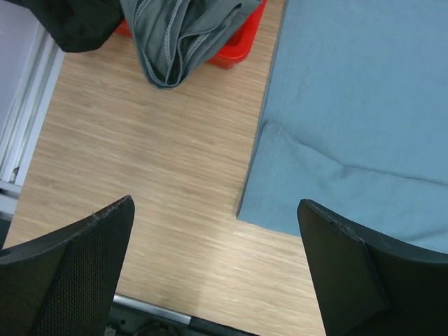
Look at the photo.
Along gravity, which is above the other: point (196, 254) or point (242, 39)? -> Of point (196, 254) and point (242, 39), point (242, 39) is higher.
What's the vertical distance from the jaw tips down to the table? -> The fingertips are 206 mm off the table.
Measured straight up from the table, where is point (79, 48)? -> Relative to the table, the height of point (79, 48) is 92 mm.
